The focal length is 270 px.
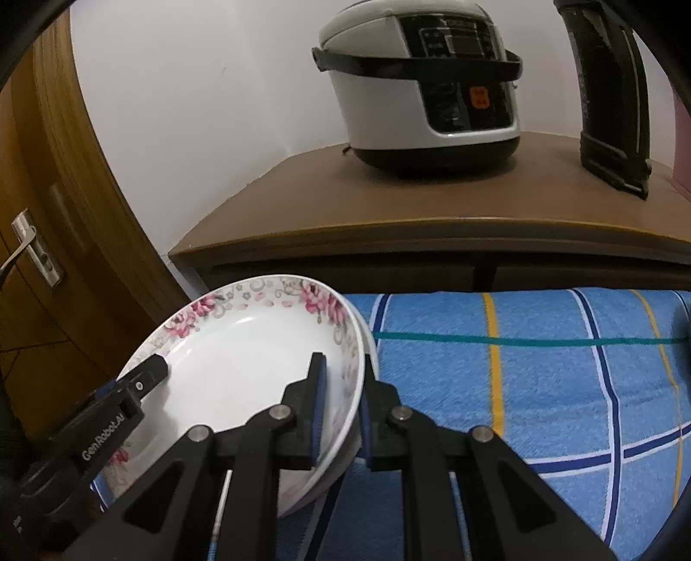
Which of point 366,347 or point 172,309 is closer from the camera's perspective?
point 366,347

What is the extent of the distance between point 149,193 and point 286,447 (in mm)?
354

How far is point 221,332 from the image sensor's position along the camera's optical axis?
0.620ft

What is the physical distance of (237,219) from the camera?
307 mm

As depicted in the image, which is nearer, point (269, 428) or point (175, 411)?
point (269, 428)

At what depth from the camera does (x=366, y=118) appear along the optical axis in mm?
213

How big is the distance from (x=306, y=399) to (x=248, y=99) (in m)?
0.567

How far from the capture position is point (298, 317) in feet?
0.548

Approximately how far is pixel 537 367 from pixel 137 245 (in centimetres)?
40.3

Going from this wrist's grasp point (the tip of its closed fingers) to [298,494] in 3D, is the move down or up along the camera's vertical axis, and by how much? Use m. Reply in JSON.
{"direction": "down", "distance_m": 0.031}

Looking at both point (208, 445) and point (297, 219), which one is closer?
point (208, 445)

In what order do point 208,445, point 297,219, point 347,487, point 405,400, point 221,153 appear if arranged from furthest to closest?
point 221,153 > point 297,219 > point 405,400 > point 347,487 > point 208,445

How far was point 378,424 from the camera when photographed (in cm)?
7.5

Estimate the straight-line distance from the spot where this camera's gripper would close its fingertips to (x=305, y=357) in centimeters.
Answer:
2.6

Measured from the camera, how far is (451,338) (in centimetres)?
15.4

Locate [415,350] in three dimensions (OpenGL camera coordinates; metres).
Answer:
(0.048, -0.034, -0.157)

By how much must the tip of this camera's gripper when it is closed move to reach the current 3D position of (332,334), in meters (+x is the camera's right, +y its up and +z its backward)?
(-0.004, 0.015, -0.011)

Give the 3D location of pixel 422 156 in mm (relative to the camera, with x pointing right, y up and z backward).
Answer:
(77, 126, -209)

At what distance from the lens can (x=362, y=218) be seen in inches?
8.16

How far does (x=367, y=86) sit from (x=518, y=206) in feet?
0.539

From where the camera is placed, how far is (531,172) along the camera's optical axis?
0.673 ft

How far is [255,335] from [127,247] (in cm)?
22.5

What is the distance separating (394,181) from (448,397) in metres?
0.214

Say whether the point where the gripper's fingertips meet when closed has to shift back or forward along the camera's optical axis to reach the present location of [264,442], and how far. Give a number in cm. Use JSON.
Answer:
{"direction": "back", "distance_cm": 6.6}

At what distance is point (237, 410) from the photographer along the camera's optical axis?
13.9 centimetres

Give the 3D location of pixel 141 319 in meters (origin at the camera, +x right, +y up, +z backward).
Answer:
(-0.280, -0.034, -0.302)

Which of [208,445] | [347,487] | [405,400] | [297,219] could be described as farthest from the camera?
[297,219]
